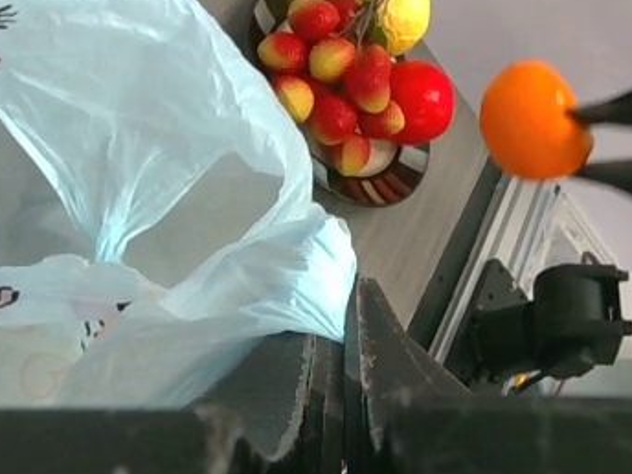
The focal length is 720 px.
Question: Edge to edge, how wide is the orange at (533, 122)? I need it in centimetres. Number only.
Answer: 6.1

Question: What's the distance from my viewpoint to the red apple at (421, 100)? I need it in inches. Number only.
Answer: 24.5

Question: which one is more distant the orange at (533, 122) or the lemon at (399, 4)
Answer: lemon

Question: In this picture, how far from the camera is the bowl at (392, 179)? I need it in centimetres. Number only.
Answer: 65.6

